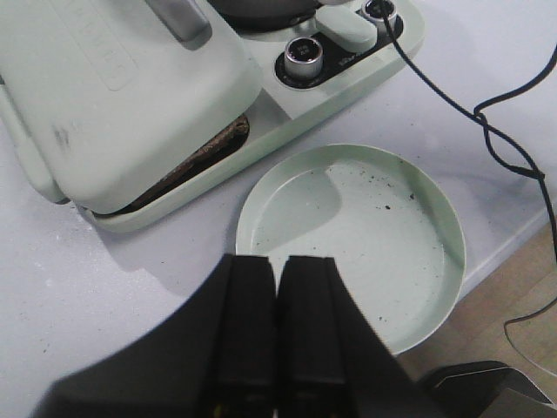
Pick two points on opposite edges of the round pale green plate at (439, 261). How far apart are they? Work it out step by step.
True span ~ 18.3 cm
Edge pixels: (268, 172), (458, 295)
Span in the image = sqrt((458 - 268)**2 + (295 - 172)**2) = 226 px
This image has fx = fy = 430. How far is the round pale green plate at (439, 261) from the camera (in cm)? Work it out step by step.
Depth = focal length * true span / span in the image = 430 * 18.3 / 226 = 34.8 cm
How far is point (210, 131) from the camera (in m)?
0.306
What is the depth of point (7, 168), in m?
0.420
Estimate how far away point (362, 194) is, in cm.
38.6
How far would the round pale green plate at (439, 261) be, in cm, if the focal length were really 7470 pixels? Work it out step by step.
Depth = focal length * true span / span in the image = 7470 * 18.3 / 226 = 604.9 cm
